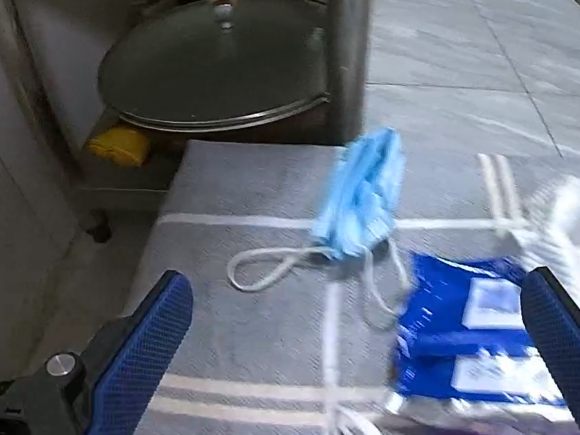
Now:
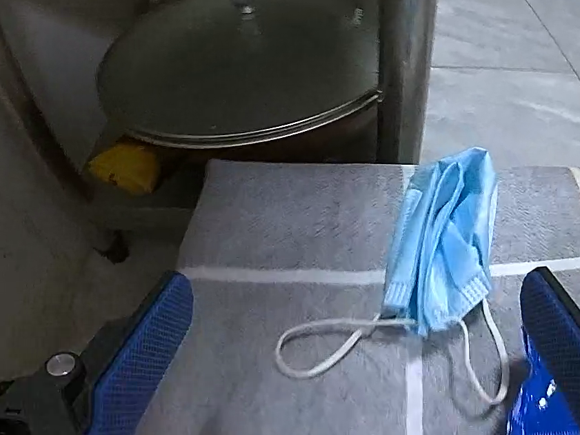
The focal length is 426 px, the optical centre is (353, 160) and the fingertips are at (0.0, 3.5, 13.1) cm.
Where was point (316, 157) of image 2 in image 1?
[271, 141]
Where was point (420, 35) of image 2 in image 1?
[357, 49]
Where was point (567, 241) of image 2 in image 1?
[468, 207]
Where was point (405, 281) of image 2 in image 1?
[327, 220]
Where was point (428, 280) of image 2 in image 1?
[344, 220]
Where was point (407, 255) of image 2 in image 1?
[331, 204]
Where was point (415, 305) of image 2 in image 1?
[334, 238]
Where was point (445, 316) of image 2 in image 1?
[355, 246]
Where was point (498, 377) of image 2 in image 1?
[398, 299]
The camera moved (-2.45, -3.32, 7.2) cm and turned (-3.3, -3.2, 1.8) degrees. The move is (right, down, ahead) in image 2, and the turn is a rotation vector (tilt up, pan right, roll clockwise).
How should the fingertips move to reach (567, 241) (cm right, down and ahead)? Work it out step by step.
In image 1: (468, 207)
Lens distortion: too large to triangulate
Depth ≈ 22.1 cm
Right of the camera ≈ 12.4 cm
Down from the camera ≈ 4.7 cm
From the fingertips = (right, down, depth) − fingertips = (12.4, 4.7, 22.1) − (0.0, 3.5, 13.1) = (12.4, 1.2, 9.0) cm
Between the fingers? no
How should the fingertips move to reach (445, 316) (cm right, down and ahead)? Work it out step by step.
In image 1: (355, 246)
Lens distortion: too large to triangulate
Depth ≈ 17.0 cm
Right of the camera ≈ 3.9 cm
Down from the camera ≈ 6.7 cm
From the fingertips = (right, down, depth) − fingertips = (3.9, 6.7, 17.0) − (0.0, 3.5, 13.1) = (3.9, 3.2, 3.9) cm
Between the fingers? no
